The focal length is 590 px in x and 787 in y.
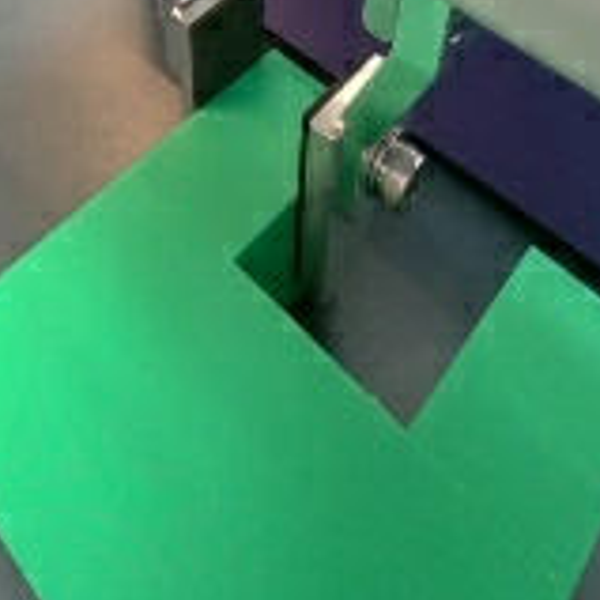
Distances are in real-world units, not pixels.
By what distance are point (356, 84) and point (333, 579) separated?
0.069 metres

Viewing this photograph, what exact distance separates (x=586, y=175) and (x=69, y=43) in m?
0.168

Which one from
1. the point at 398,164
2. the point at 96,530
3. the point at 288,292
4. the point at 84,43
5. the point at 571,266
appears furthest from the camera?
the point at 84,43

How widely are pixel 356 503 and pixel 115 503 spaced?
39mm

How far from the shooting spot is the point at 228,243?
118mm

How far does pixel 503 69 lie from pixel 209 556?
12.7cm

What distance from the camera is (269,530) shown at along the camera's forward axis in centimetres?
9.1

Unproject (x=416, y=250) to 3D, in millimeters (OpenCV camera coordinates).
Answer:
(33, -10, 175)

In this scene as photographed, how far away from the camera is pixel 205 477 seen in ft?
0.310

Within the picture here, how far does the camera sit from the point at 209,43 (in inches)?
5.16

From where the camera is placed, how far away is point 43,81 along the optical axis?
0.635 feet

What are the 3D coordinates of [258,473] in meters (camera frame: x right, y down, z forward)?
(-0.007, 0.021, 0.095)

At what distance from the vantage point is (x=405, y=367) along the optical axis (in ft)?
0.511

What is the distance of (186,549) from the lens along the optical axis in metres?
0.090

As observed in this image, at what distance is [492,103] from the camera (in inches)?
6.74

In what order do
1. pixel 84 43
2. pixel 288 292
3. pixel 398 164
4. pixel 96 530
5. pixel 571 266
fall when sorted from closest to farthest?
pixel 96 530
pixel 398 164
pixel 288 292
pixel 571 266
pixel 84 43

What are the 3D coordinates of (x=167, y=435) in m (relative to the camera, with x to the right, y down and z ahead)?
(-0.022, 0.017, 0.098)

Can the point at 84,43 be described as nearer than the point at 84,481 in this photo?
No

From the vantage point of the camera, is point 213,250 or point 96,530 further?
point 213,250

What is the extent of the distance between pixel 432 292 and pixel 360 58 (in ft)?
0.209

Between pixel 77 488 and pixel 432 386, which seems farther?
pixel 432 386

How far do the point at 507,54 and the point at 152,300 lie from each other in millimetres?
108

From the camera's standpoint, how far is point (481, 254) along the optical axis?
0.177 m
